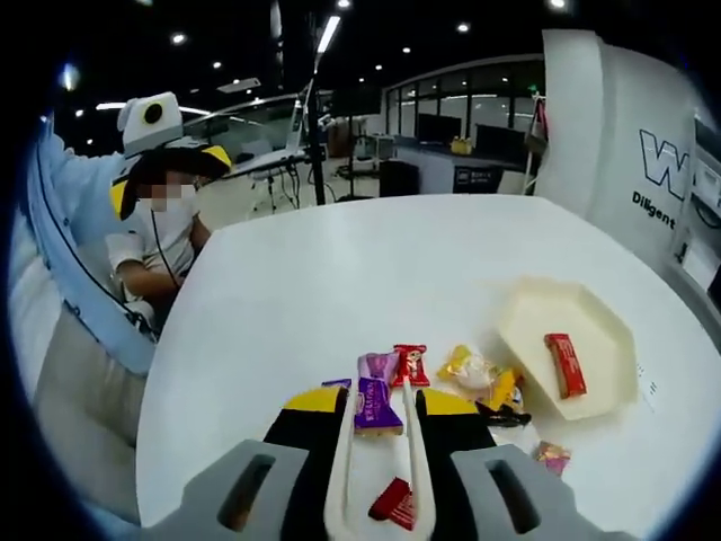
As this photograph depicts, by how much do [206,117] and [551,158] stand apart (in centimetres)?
619.6

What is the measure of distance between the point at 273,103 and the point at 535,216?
5.433 meters

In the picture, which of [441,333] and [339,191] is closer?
[441,333]

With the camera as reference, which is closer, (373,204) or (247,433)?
(247,433)

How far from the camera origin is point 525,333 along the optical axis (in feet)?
0.740

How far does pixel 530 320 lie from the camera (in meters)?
0.239

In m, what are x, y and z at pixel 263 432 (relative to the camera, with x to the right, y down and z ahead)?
(-0.092, 0.124, 0.152)

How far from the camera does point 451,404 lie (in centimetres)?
8.9

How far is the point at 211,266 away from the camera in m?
0.360

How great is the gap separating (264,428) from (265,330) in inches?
4.59

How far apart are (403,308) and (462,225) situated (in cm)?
28.9

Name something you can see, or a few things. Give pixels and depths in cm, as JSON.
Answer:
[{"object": "cream hexagonal tray", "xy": [531, 310], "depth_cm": 25.2}, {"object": "purple-wrapped candy", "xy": [375, 406], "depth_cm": 16.1}, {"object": "white table", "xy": [372, 271], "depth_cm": 33.7}]

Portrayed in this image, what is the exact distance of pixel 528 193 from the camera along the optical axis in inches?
79.38

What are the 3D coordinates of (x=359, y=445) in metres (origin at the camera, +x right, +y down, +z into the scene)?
(-0.011, 0.125, 0.150)

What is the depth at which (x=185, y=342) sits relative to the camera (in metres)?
0.221

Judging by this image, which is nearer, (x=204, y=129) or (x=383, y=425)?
(x=383, y=425)

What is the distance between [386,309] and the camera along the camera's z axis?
0.274 metres

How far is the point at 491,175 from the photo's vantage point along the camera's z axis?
189.0 cm
